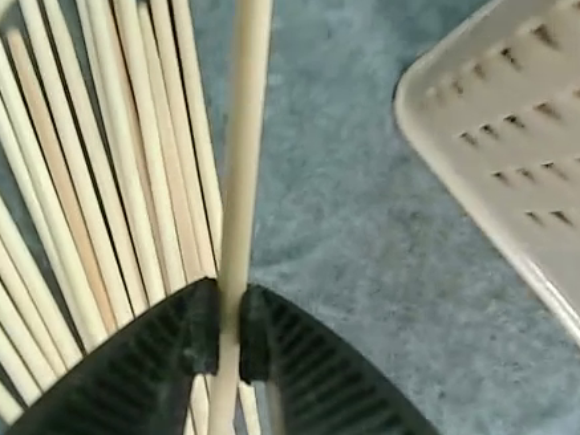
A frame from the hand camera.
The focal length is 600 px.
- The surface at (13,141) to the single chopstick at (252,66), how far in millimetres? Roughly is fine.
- 125 millimetres
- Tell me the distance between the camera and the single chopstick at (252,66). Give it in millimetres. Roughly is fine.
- 104 millimetres
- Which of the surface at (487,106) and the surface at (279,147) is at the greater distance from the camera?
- the surface at (279,147)
